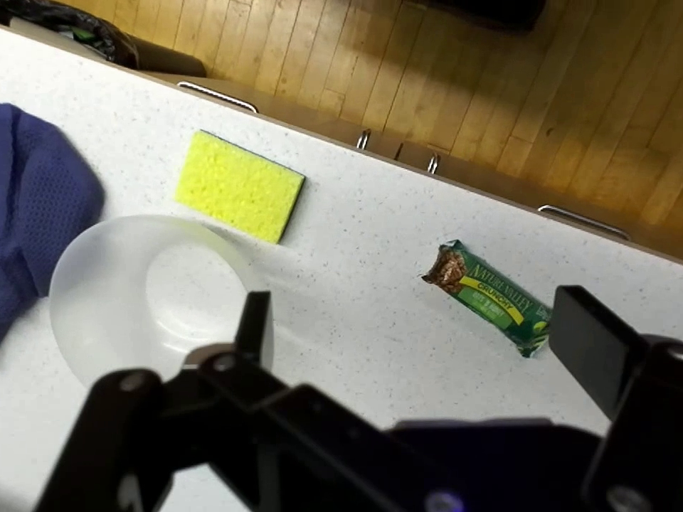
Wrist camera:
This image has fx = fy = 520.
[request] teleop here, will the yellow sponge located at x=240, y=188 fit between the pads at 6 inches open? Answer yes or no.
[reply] yes
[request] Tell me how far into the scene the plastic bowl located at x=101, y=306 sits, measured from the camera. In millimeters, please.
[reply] approx. 526 millimeters
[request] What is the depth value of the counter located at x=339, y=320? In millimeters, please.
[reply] approx. 523 millimeters
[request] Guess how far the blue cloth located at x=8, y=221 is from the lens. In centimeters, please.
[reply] approx. 51.2 centimeters
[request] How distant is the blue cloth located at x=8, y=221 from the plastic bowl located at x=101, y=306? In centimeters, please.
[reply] approx. 12.1 centimeters
